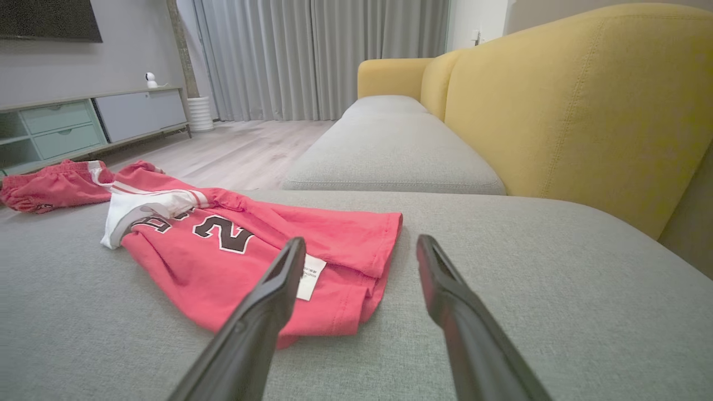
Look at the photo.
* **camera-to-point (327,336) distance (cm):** 21.1
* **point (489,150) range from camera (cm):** 79.2
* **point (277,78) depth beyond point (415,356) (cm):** 336.0
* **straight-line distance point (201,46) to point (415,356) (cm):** 449.4
